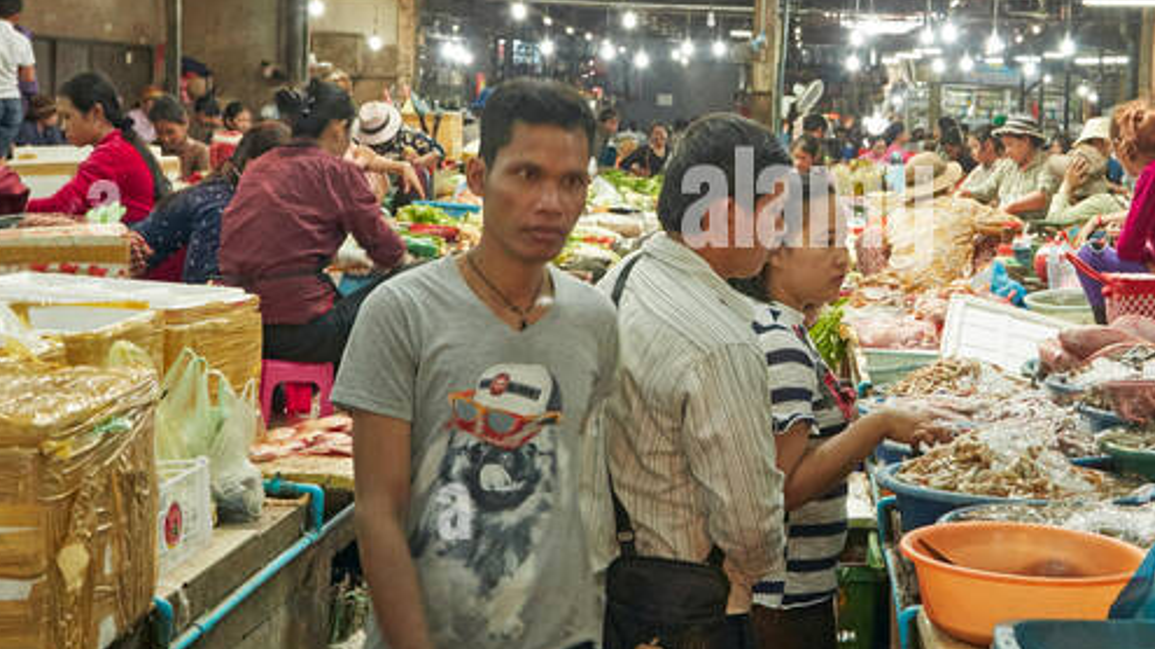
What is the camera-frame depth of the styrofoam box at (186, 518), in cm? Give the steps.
Opposite edges: (185, 461), (185, 558)
Physical size across the line of sight: about 23.5 cm
Size in pixels = 558 - 461 = 97 px
Focal length: about 1760 px
Depth = focal length * physical size / size in pixels = 1760 * 23.5 / 97 = 426.4 cm
